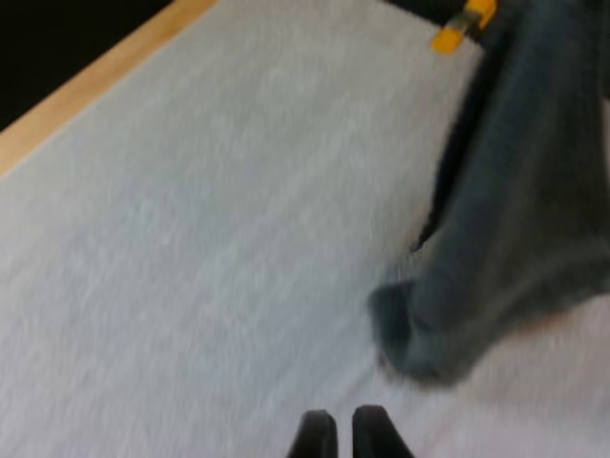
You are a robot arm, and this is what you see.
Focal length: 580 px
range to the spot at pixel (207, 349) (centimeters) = 47.1
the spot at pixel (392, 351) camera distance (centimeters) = 46.0
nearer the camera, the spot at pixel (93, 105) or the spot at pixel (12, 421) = spot at pixel (12, 421)
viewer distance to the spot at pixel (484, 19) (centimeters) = 62.8
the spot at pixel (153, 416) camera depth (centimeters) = 45.0
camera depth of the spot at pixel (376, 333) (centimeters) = 46.8
